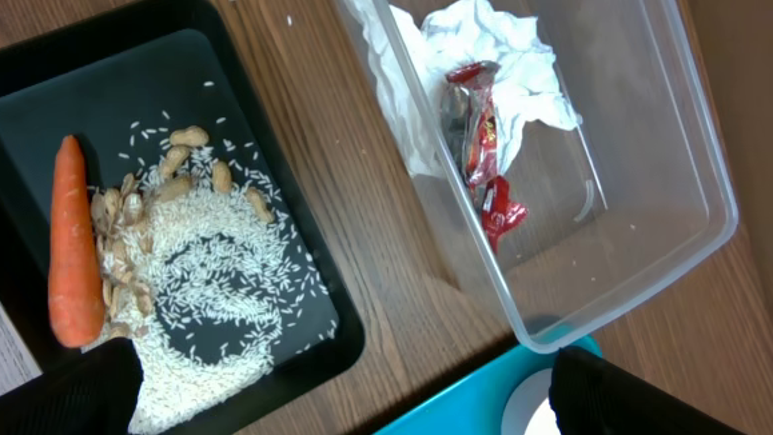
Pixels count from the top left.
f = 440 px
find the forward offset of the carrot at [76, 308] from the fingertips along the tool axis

14.3 centimetres

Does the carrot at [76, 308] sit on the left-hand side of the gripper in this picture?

yes

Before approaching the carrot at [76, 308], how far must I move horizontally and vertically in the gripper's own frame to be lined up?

left 16.9 centimetres / down 10.2 centimetres

